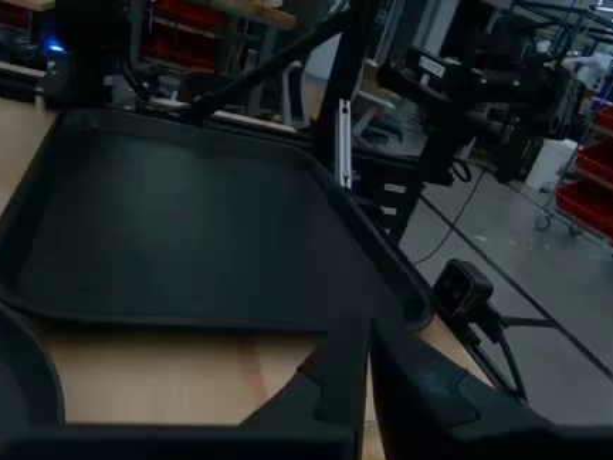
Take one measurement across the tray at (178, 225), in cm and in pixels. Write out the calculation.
True span ≈ 35.5 cm
Edges: (3, 213), (372, 225)
Apparent span = √((372 - 3)² + (225 - 213)²) = 369 px
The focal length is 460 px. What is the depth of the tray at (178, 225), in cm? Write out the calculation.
Depth = focal length × true span / apparent span = 460 × 35.5 / 369 = 44.3 cm
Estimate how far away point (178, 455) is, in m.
0.033
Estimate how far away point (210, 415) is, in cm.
26.7
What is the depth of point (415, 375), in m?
0.074
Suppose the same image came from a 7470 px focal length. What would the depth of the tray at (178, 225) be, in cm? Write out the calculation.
Depth = focal length × true span / apparent span = 7470 × 35.5 / 369 = 718.7 cm
